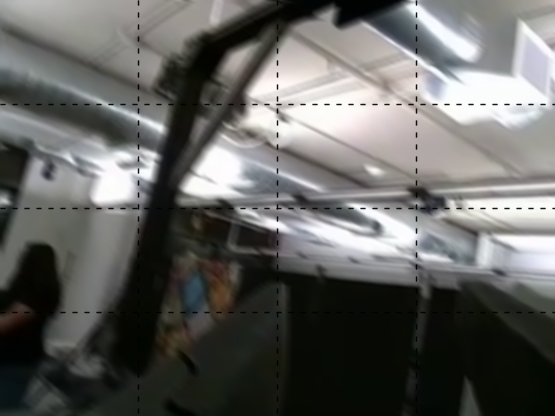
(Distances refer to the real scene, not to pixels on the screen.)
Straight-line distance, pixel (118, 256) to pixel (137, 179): 83 centimetres.
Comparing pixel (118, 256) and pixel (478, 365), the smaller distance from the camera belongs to pixel (478, 365).
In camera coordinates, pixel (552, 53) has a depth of 241 centimetres.
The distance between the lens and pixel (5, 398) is 320 centimetres.
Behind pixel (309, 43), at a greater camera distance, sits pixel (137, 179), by 246 centimetres.
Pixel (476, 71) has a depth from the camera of 229 centimetres.
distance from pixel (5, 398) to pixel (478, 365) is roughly 365 centimetres
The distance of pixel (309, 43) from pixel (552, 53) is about 145 centimetres.
